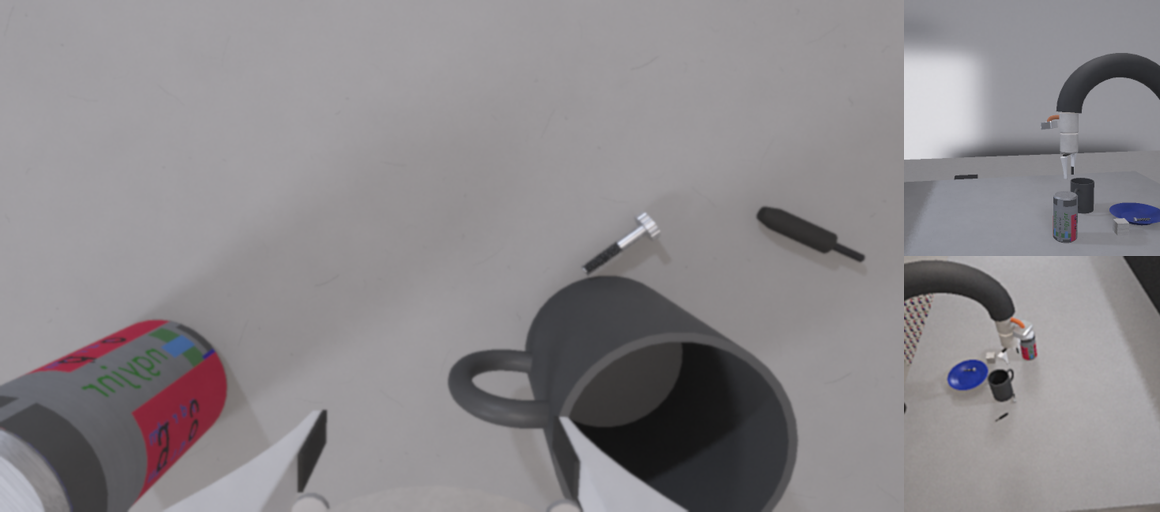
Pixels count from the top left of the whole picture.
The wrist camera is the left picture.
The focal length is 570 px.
**Question:** Hand frame: the plug's up/down offset from the tool axis (centimeters)?
**Answer:** up 4 centimetres

**Question:** Hand frame: the bolt's up/down offset from the tool axis (centimeters)?
**Answer:** up 4 centimetres

**Question:** Estimate the distance from the fingertips to the mug. Give it in centimeters.
**Answer:** about 16 centimetres

**Question:** If I wanted my jaws lined up with the plug, how far would I slide sideways (centimeters)?
**Answer:** right 17 centimetres

**Question:** How much further along its pointing direction must the tool tip go to reach the level of the bolt (centimeters)?
**Answer:** about 12 centimetres

**Question:** Robot, how far forward along the approach axis is the can from your fingertips (centimeters)?
**Answer:** about 5 centimetres

